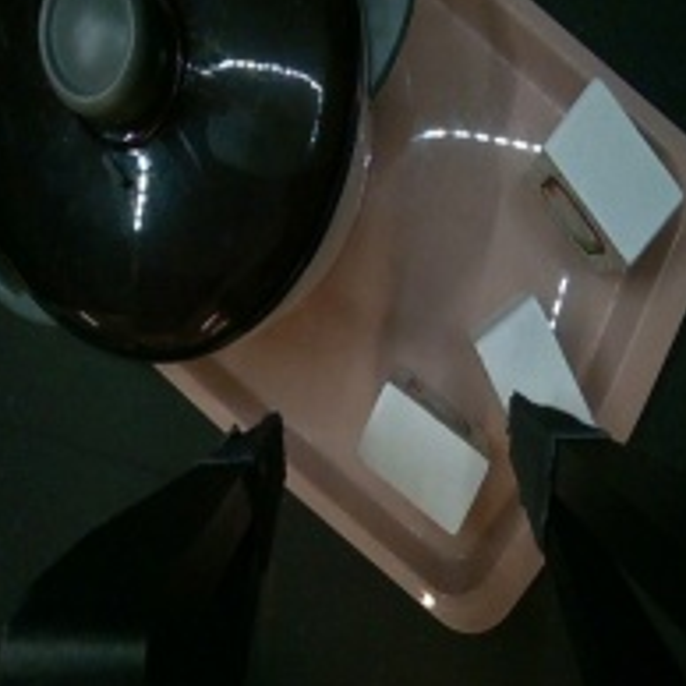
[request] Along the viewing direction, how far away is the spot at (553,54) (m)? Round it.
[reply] ~0.21 meters
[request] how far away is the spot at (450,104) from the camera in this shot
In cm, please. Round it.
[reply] ~22 centimeters
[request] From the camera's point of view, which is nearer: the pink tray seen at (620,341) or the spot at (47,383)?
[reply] the pink tray seen at (620,341)
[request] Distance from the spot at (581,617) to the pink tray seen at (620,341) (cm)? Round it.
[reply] ~12 centimeters
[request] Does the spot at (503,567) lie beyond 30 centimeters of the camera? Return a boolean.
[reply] false
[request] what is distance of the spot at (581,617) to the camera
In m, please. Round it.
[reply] ~0.11 meters
